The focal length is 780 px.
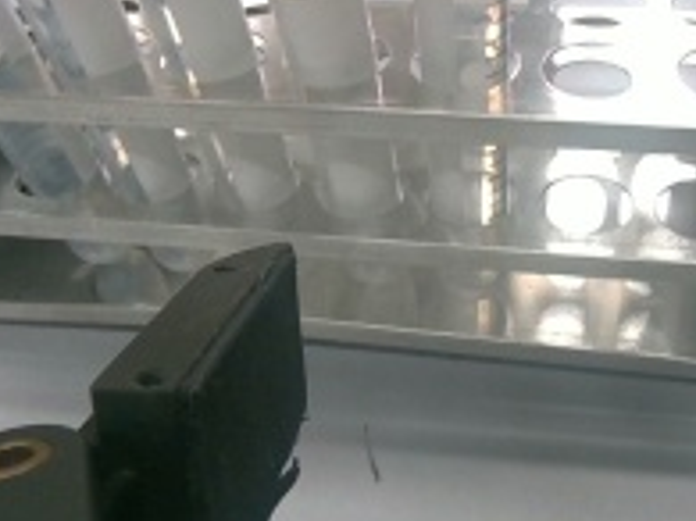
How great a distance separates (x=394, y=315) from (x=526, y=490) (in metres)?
0.047

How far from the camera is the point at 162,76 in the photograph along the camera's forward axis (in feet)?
0.490

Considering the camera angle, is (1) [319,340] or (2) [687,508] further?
(1) [319,340]

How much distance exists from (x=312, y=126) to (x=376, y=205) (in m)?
0.021

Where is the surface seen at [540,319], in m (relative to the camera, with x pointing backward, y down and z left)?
(-0.165, 0.013, -0.042)

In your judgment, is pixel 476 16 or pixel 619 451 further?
pixel 619 451

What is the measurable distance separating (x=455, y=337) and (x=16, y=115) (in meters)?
0.095

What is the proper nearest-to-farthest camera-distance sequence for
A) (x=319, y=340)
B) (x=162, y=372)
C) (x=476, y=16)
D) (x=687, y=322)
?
(x=162, y=372) → (x=476, y=16) → (x=687, y=322) → (x=319, y=340)

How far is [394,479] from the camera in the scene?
0.164 m

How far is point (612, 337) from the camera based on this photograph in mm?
160

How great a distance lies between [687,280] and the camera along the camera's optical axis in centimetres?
14.2

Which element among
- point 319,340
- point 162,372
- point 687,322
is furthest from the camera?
point 319,340

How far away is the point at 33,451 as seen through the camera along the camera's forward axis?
2.87 inches

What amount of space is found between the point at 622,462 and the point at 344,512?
0.060 m

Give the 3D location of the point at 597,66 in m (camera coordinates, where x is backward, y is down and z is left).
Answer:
(-0.138, -0.036, -0.046)

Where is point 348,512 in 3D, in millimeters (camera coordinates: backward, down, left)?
(-161, 52, 0)

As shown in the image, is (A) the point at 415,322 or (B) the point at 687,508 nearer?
(B) the point at 687,508

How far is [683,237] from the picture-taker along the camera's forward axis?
141mm

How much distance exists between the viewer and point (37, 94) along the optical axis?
0.154m

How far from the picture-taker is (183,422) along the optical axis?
73 mm

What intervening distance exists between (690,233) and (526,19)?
5.2 cm

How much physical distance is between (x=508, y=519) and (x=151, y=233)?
3.72 inches

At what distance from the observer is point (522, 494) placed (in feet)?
0.513
